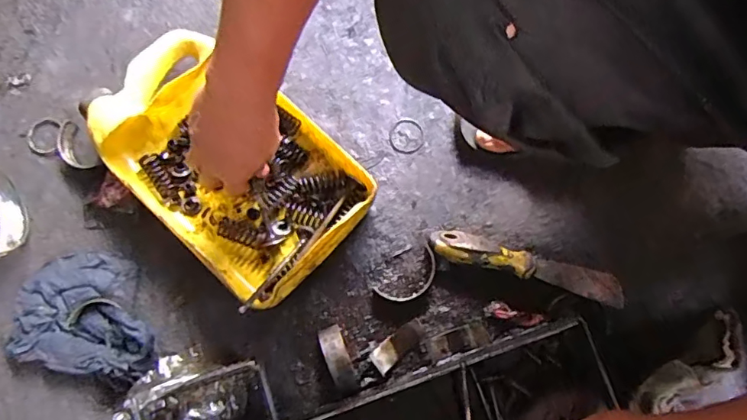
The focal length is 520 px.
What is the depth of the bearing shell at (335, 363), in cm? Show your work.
Edges: (327, 327), (349, 393)
Physical size ≈ 7.0 cm
Size in pixels = sqrt((349 - 327)^2 + (393 - 327)^2) = 70 px
Depth = focal length * physical size / size in pixels = 520 * 7.0 / 70 = 52.0 cm
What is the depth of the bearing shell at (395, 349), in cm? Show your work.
Edges: (374, 366), (418, 323)
Physical size ≈ 6.3 cm
Size in pixels = sqrt((418 - 374)^2 + (366 - 323)^2) = 62 px
Depth = focal length * physical size / size in pixels = 520 * 6.3 / 62 = 52.8 cm
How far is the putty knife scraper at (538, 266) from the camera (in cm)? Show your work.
Edges: (429, 238), (623, 293)
Physical size ≈ 21.1 cm
Size in pixels = sqrt((623 - 429)^2 + (293 - 238)^2) = 202 px
Depth = focal length * physical size / size in pixels = 520 * 21.1 / 202 = 54.3 cm
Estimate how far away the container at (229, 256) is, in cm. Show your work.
Edges: (130, 61), (328, 256)
Physical size ≈ 29.2 cm
Size in pixels = sqrt((328 - 130)^2 + (256 - 61)^2) = 278 px
Depth = focal length * physical size / size in pixels = 520 * 29.2 / 278 = 54.6 cm
